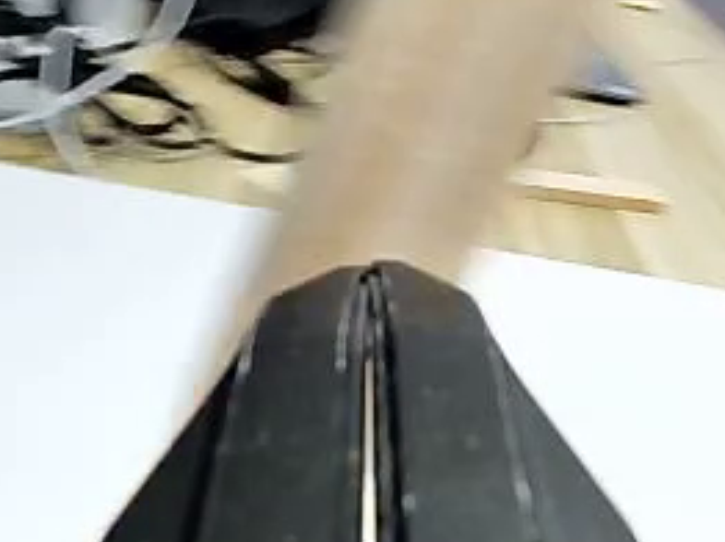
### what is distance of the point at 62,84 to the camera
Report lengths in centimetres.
The depth is 49 cm.

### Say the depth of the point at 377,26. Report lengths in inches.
Somewhere near 5 in.

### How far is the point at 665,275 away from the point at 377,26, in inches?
Best guess: 17 in.

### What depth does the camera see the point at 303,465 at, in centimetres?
Somewhere near 7 cm.

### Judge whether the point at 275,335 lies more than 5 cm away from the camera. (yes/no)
Yes

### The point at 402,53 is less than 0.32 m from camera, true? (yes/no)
Yes

